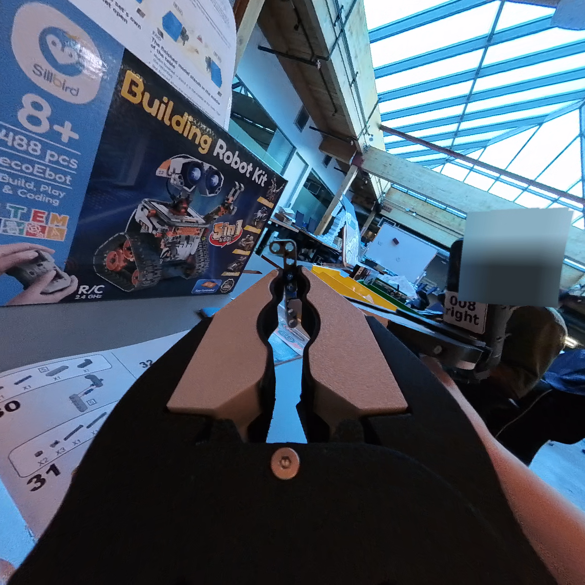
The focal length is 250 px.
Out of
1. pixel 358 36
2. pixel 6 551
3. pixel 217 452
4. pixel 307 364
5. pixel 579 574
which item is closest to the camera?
pixel 217 452

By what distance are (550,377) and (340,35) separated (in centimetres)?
458.6

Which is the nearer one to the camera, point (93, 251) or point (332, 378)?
point (332, 378)

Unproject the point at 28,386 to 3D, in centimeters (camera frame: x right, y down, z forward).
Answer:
(-16.9, 6.0, 15.7)

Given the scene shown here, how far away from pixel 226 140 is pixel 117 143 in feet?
0.37

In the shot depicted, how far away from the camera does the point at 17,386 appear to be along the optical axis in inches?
6.04

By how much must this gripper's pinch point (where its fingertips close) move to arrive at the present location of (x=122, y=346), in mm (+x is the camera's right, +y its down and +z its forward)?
(-158, 65, 77)

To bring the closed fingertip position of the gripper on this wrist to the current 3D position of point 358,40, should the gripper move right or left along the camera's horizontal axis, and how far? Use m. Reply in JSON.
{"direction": "right", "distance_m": 1.008}

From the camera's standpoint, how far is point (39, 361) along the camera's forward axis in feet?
0.59

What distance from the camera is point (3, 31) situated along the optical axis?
0.443ft

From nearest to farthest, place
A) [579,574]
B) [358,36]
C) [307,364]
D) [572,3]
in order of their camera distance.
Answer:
1. [307,364]
2. [579,574]
3. [572,3]
4. [358,36]

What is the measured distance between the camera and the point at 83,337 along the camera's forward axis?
21.8 cm

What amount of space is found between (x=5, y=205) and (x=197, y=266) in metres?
0.19

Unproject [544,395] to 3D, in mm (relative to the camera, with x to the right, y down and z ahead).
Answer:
(998, 409, 971)

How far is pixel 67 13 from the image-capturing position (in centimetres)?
14.8

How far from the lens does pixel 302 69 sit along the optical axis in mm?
4449

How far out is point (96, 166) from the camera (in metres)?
0.20

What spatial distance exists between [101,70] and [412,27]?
556.6 centimetres

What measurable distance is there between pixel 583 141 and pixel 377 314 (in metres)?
7.63

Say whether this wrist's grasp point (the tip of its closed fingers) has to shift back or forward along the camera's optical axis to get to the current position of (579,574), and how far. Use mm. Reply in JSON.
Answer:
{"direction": "forward", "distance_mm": 20}

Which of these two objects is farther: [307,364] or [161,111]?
[161,111]

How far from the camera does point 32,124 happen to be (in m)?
0.16

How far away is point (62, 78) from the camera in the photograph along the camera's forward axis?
6.31 inches

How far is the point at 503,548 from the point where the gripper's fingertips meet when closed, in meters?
0.13

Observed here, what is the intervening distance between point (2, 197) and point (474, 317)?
364 mm

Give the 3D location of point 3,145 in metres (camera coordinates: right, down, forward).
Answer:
(-0.185, -0.094, 0.157)

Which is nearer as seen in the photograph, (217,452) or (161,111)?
(217,452)
